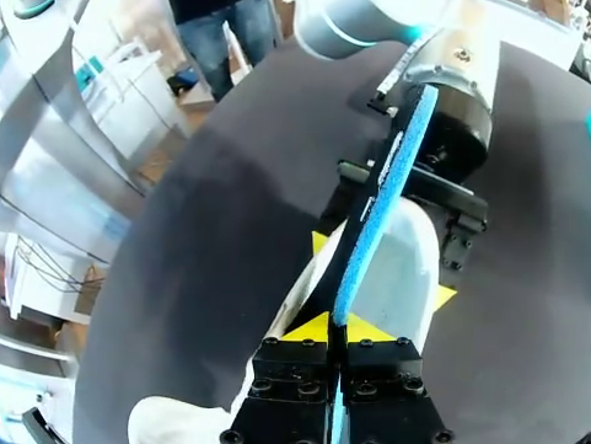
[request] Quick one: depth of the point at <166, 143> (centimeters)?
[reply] Approximately 108.1 cm.
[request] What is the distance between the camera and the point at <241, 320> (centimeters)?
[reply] Roughly 23.9 cm.
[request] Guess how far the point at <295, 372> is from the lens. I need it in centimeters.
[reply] 7.6 cm, roughly.
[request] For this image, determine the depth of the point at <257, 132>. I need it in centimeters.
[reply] Close to 34.6 cm.
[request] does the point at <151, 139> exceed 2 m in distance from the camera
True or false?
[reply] false
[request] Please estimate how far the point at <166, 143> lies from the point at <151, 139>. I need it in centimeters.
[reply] ~11.0 cm
